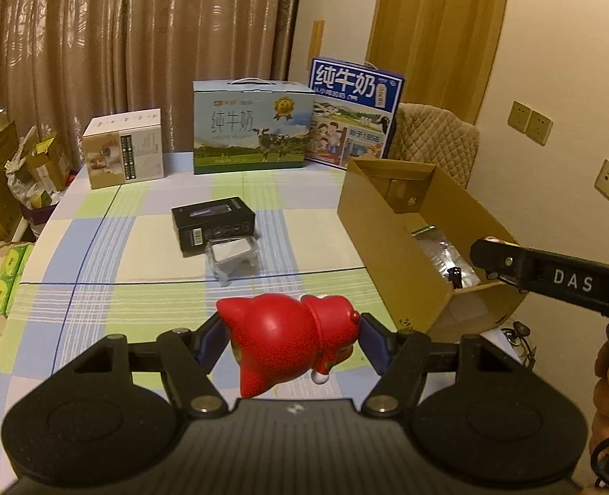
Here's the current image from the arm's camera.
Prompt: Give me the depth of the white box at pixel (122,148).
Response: 21.3 inches.

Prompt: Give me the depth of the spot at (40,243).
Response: 16.3 inches.

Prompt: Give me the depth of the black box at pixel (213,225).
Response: 18.2 inches.

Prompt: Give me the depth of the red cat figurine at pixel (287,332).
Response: 4.8 inches.

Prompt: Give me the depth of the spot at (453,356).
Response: 3.4 inches.

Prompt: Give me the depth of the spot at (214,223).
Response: 18.2 inches.

